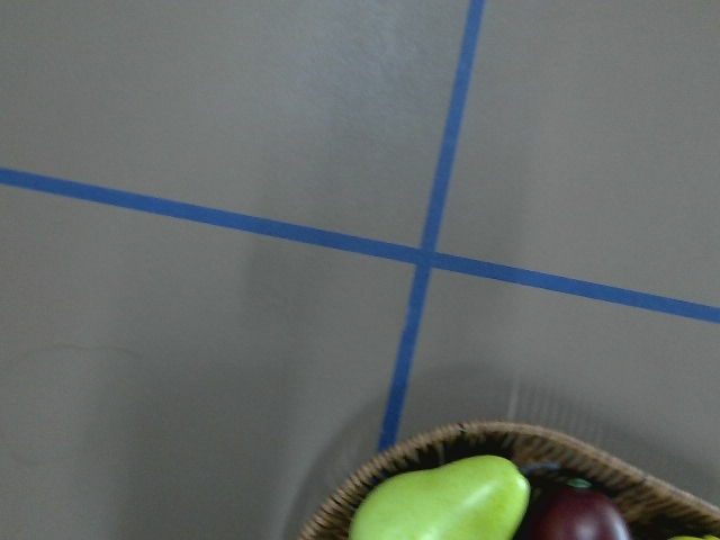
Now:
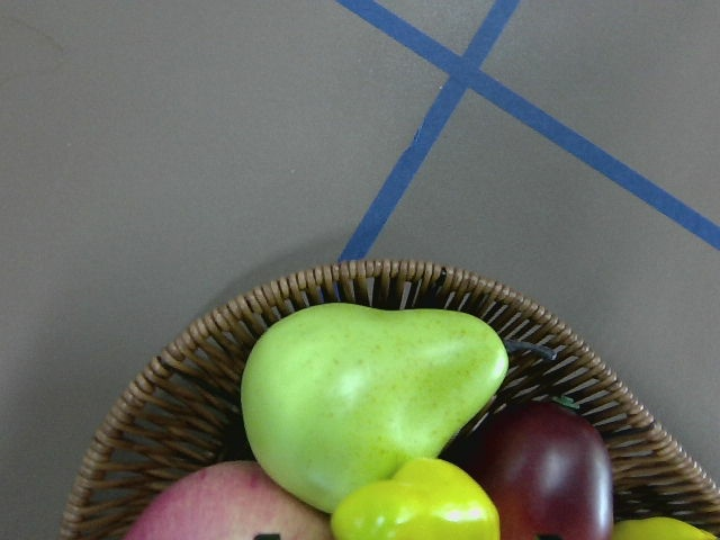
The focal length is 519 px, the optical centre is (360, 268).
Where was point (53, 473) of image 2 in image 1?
out of view
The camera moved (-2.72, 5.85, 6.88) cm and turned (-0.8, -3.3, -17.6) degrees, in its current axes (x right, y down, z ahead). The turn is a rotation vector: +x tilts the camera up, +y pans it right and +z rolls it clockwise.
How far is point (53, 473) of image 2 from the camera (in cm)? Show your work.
In image 1: out of view, so can't triangulate
Depth by eye ≈ 22.1 cm
